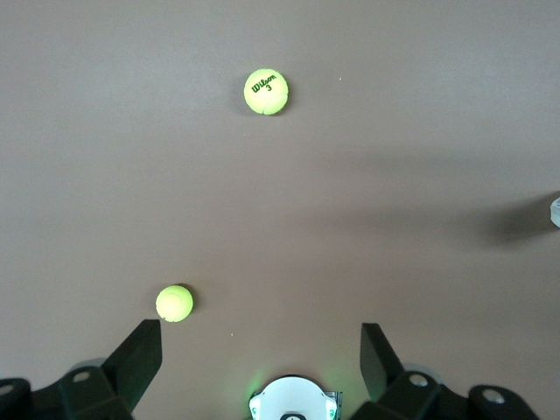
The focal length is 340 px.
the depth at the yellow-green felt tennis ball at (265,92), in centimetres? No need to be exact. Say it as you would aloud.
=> Fifty-one centimetres.
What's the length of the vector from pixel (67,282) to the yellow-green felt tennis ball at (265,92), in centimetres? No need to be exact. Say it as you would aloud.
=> Fifty-four centimetres.
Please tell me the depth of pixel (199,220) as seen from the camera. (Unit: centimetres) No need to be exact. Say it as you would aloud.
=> Sixty-three centimetres.
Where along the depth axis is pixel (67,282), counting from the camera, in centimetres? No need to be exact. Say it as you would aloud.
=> Sixty-eight centimetres.
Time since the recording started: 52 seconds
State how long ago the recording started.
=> 52 seconds
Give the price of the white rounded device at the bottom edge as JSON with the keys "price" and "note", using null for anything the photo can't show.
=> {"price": null, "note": "can't tell from the photo"}
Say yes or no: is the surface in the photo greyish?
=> Yes, it's greyish.
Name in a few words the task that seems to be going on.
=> Probably picking up tennis balls
